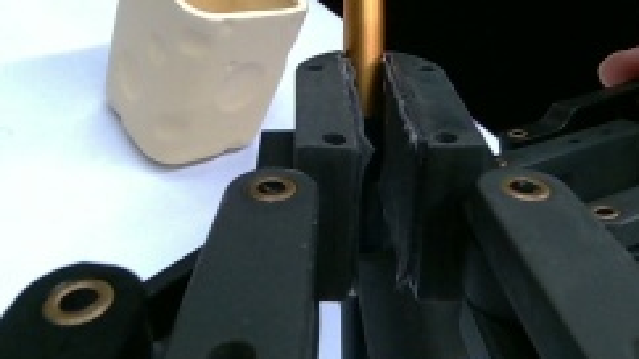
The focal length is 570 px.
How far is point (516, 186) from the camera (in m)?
0.076
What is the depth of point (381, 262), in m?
0.093
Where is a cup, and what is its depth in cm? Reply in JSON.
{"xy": [204, 46], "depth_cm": 28.1}
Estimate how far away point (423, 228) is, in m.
0.080
